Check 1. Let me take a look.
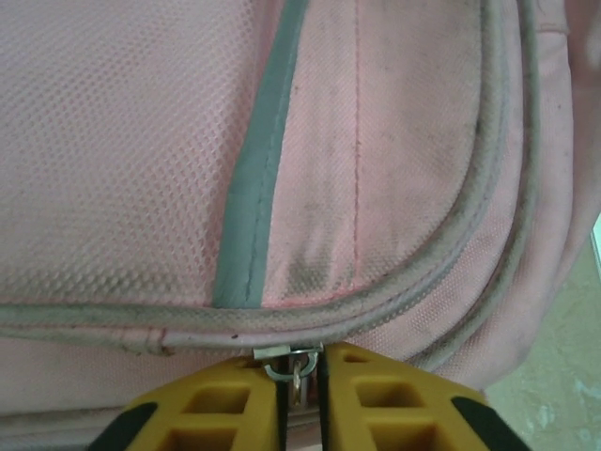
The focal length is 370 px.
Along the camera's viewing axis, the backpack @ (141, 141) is 3 inches out.
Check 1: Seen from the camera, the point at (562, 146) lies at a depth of 4 inches.
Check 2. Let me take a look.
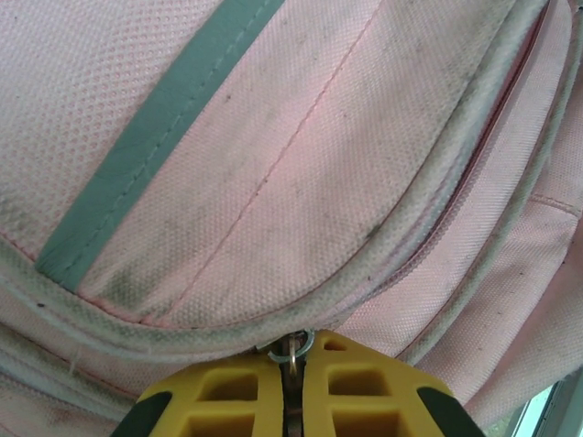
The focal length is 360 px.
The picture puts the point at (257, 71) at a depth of 3 inches.
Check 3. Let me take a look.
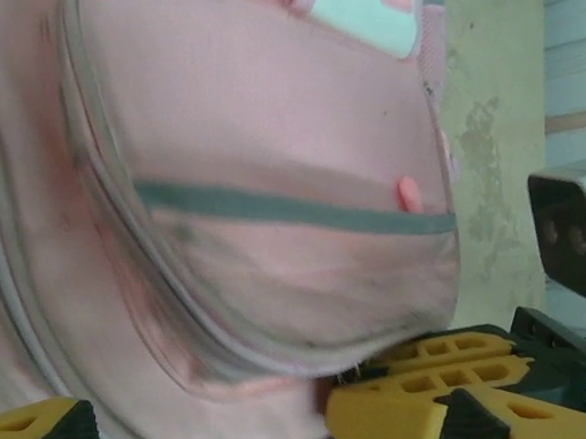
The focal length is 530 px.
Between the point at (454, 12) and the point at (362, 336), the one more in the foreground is the point at (362, 336).
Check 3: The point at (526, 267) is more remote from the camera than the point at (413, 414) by 19 inches.
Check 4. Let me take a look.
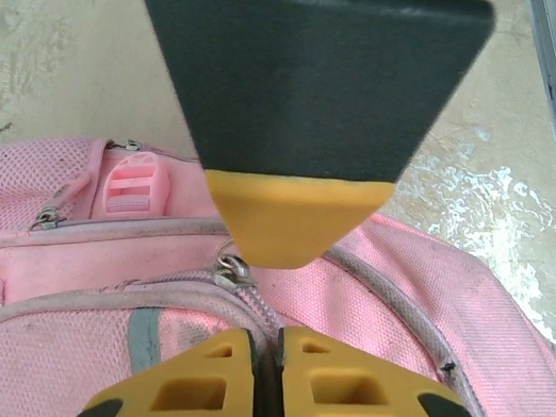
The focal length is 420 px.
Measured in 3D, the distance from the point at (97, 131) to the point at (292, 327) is 10 inches.
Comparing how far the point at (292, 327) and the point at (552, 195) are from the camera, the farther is the point at (552, 195).
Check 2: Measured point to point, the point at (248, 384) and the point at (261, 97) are 2 inches apart.
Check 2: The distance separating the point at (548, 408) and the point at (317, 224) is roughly 7 inches.
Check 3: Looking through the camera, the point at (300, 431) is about 7 inches away.
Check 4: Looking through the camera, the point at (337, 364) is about 3 inches away.
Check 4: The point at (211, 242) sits 6 inches from the camera.
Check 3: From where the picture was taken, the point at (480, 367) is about 7 inches away.
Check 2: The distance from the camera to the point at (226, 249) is 3 inches.
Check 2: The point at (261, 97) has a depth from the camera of 3 inches.
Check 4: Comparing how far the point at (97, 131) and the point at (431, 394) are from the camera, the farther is the point at (97, 131).
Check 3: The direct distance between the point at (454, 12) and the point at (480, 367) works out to 18 inches.
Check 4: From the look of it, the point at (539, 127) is 10 inches from the camera.
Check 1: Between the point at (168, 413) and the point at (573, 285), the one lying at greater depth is the point at (573, 285).
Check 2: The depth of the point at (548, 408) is 7 inches.
